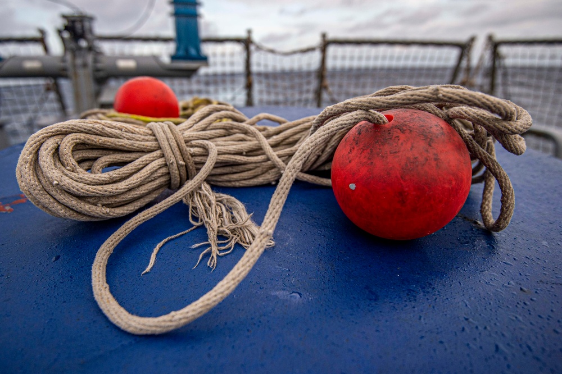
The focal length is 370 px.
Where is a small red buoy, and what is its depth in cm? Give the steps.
Pixel: (402, 175)
Endpoints: (332, 187), (471, 163)
Size in pixels = √((471 - 332)² + (187 - 163)²) = 141 px
True size ≈ 14.3 cm
Distance = focal length · true size / size in pixels = 370 · 14.3 / 141 = 37.5 cm
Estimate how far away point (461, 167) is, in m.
0.374
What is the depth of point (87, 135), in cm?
43.5
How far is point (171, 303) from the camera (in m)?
0.345
